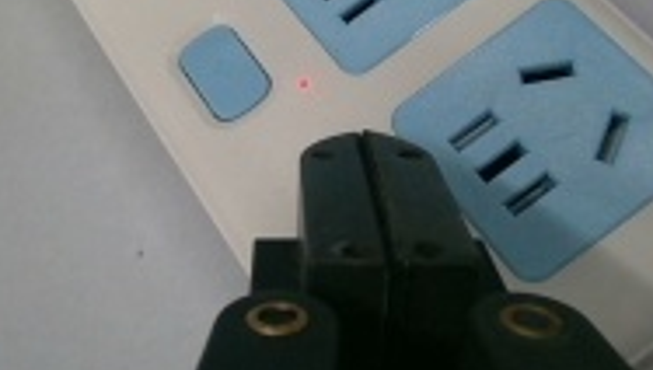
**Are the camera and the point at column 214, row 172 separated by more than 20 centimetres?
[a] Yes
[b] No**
[b]

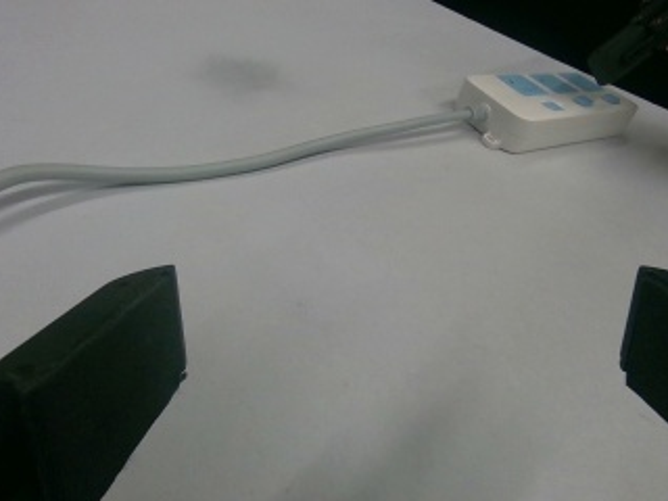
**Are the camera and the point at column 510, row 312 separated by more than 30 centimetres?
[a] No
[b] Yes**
[a]

